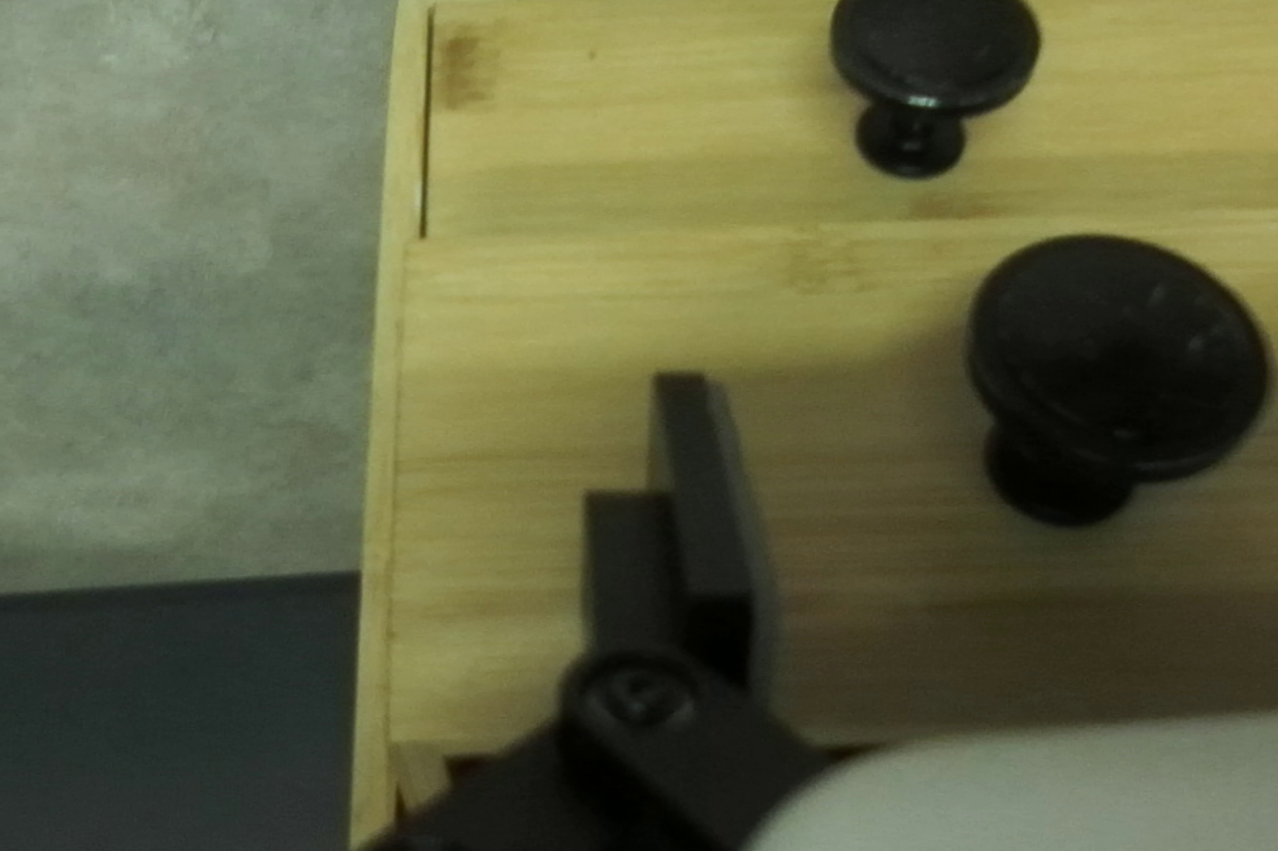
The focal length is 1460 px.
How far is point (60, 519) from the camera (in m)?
0.437
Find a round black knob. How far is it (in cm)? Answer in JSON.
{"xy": [935, 32], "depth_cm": 21.7}
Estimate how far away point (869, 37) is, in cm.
21.8
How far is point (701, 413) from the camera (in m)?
0.135
